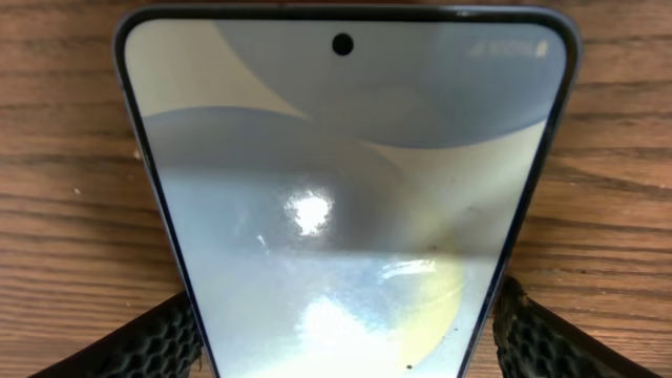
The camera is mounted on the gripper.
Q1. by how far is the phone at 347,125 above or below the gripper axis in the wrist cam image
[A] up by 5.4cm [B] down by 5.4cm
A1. [A] up by 5.4cm

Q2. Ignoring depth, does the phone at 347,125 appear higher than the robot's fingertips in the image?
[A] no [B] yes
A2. [B] yes

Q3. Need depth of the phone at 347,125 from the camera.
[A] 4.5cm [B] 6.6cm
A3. [B] 6.6cm

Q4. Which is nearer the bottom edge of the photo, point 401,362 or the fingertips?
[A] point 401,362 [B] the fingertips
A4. [A] point 401,362

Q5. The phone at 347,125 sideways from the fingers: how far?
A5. right by 0.3cm

